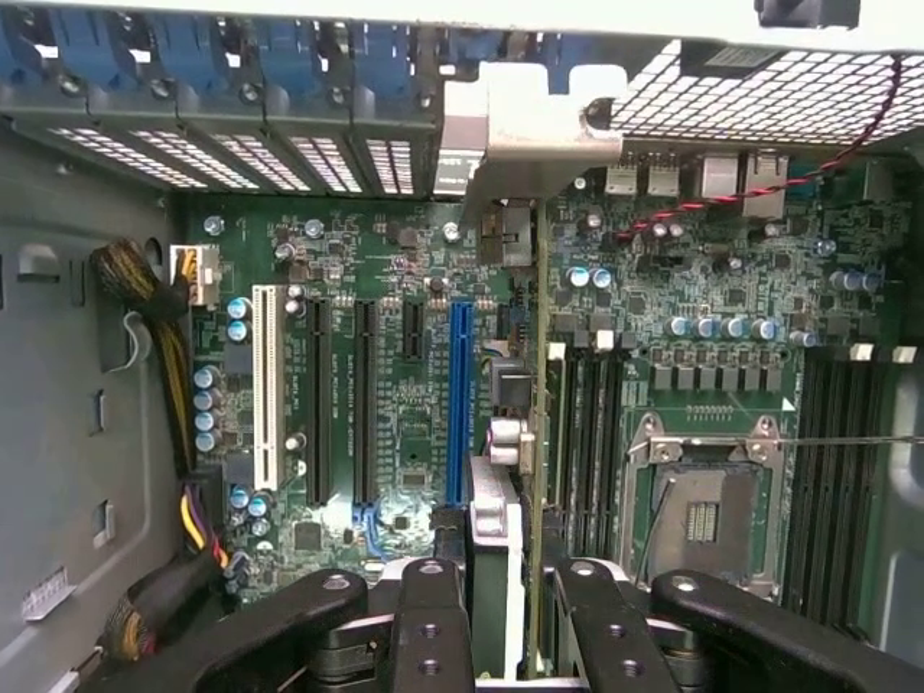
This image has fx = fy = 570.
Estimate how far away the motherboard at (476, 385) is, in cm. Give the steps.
Actual size ≈ 27.3 cm
Edges: (198, 390), (801, 381)
Apparent size = sqrt((801 - 198)^2 + (390 - 381)^2) = 603 px
Distance = focal length * actual size / apparent size = 570 * 27.3 / 603 = 25.8 cm
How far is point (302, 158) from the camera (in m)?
0.17
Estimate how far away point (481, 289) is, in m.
0.25
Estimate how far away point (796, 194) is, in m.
0.25
